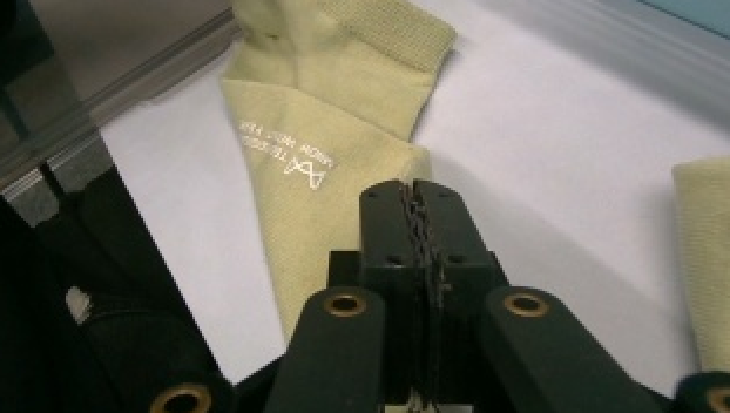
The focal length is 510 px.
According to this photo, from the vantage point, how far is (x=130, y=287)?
0.919ft

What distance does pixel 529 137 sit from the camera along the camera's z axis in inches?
5.61

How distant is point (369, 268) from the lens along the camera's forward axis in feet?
0.255

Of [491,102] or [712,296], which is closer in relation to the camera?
[712,296]

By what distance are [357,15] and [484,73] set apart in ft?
0.150

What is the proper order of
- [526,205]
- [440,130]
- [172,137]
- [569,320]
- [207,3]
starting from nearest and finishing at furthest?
1. [569,320]
2. [526,205]
3. [440,130]
4. [172,137]
5. [207,3]

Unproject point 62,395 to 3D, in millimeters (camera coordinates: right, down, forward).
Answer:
(-138, 86, 233)

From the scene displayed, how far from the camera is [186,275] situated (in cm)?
14.9

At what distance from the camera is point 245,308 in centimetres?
13.7

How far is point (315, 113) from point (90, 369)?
18.1cm

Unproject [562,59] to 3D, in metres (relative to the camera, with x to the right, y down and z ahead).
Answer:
(0.060, -0.045, 0.154)

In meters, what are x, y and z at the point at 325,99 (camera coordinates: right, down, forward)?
(-0.013, -0.035, 0.165)

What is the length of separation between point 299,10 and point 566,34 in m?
0.087

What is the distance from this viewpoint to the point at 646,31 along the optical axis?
151 millimetres

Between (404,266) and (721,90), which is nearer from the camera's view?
(404,266)

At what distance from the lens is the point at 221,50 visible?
20.4 cm

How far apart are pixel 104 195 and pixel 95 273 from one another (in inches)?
2.36

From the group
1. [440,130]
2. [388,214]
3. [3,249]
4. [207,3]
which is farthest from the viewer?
[3,249]

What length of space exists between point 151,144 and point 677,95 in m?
0.170

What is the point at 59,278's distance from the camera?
11.28 inches

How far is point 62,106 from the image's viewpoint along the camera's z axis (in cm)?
20.8
